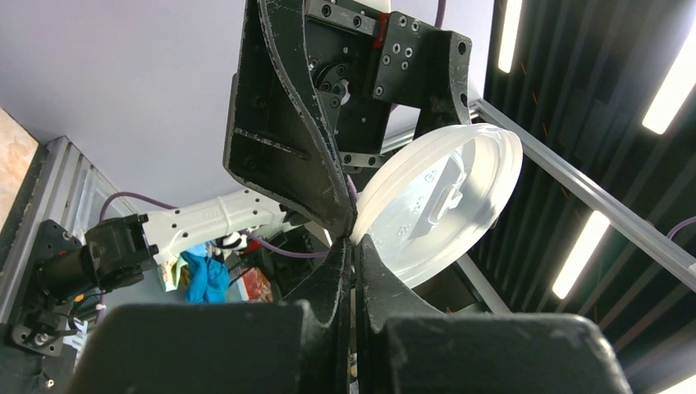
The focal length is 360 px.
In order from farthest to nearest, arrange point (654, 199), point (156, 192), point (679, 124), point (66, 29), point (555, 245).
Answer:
point (555, 245), point (654, 199), point (679, 124), point (156, 192), point (66, 29)

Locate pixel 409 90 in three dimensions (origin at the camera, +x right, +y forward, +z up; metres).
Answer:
(0.035, 0.226, 0.068)

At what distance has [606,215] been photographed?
27.95 inches

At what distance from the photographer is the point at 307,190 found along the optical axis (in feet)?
0.497

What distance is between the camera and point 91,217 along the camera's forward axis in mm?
640

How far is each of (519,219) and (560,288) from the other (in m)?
0.668

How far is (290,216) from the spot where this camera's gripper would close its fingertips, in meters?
0.421

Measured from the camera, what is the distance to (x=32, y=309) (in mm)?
432

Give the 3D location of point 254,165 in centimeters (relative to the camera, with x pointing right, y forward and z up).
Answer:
(-5.1, 18.1, 1.6)

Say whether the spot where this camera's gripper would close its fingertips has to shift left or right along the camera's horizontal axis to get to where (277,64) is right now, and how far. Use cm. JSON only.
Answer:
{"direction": "left", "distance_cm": 3.3}

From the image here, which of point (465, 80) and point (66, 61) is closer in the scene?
point (465, 80)

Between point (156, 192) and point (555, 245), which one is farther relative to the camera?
point (555, 245)

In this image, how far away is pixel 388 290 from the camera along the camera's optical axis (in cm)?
8.7

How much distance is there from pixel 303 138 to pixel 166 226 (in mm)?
413

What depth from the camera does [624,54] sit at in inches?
74.97

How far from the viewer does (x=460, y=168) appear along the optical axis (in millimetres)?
170

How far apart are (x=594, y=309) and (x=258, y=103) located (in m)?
3.383

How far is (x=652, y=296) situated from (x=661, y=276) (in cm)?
19.0

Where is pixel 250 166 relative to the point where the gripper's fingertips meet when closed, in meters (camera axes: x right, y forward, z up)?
(-0.053, 0.032, 0.035)

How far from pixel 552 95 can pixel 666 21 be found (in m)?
0.740

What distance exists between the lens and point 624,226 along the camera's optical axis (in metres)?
0.694

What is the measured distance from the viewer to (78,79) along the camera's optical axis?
61.4cm

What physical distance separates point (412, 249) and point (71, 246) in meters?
0.595

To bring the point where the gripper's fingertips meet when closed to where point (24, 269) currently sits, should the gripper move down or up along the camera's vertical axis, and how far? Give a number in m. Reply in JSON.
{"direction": "down", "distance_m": 0.073}

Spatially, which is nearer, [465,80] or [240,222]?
[465,80]

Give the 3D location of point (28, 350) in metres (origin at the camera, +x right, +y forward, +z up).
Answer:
(-0.379, 0.409, -0.178)

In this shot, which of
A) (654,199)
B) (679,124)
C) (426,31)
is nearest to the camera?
(426,31)
